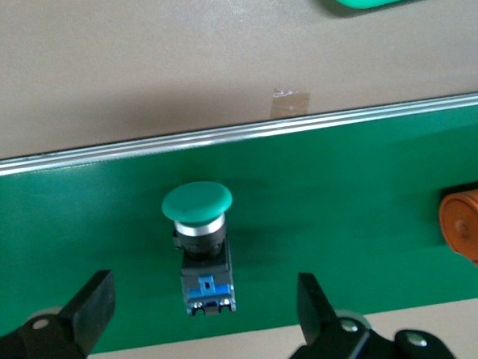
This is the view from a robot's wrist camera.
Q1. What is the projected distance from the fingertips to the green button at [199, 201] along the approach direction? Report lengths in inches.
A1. 0.5 inches.

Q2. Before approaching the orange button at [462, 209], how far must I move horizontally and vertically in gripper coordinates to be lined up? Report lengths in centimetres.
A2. Right 15.0 centimetres, up 3.1 centimetres.

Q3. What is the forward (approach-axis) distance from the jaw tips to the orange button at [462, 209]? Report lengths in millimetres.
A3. 23 millimetres.

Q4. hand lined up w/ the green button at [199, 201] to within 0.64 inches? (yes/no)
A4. No.

